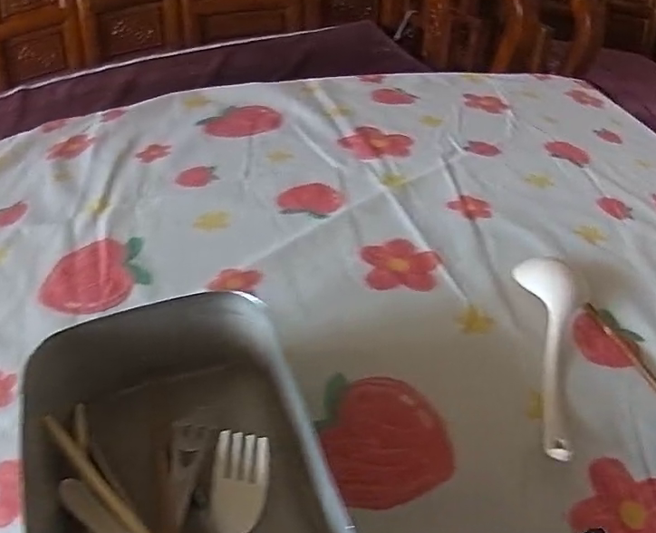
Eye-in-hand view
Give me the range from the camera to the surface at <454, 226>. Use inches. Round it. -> About 16 inches.
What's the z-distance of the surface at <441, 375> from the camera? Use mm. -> About 297 millimetres.
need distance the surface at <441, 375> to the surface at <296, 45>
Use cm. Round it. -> About 94 centimetres.
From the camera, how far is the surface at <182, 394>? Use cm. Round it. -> About 28 centimetres.
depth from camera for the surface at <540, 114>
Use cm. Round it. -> About 60 centimetres.
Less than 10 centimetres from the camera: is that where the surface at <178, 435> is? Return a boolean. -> False
